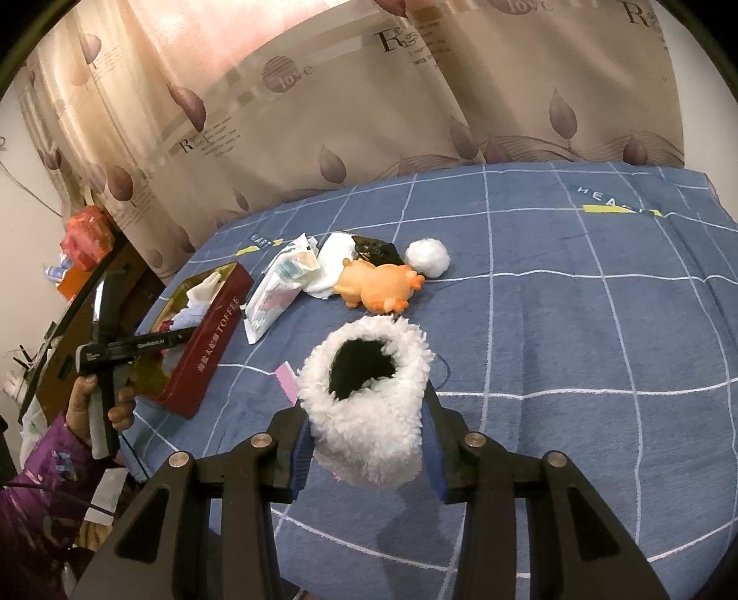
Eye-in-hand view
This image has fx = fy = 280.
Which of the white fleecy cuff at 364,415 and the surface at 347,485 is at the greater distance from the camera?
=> surface at 347,485
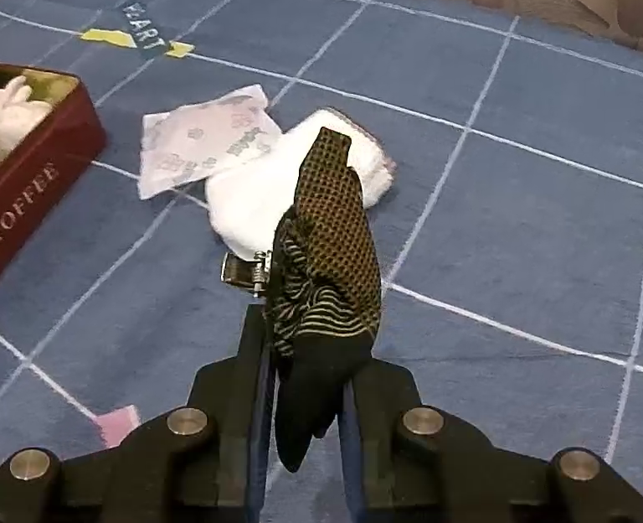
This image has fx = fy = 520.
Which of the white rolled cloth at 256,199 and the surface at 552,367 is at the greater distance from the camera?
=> white rolled cloth at 256,199
